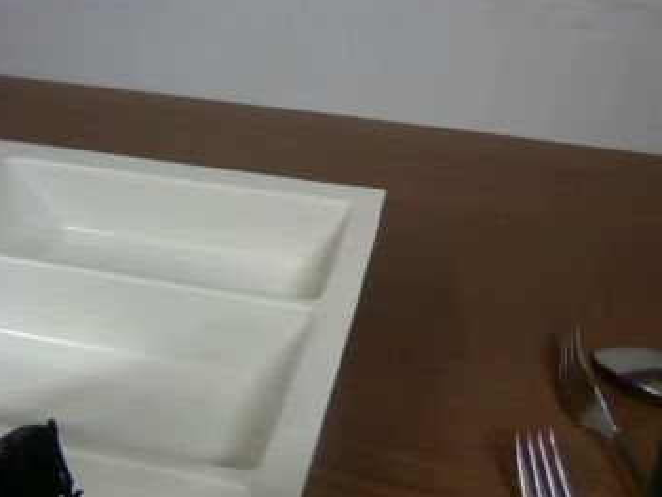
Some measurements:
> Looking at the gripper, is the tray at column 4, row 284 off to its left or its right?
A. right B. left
B
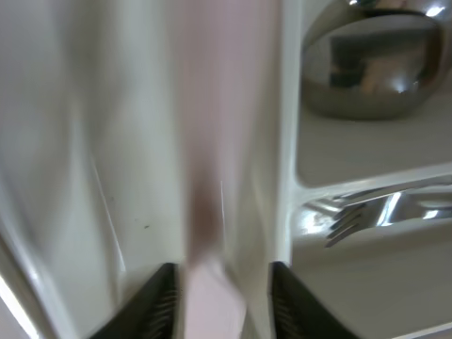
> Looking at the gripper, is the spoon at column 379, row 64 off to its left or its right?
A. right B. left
A
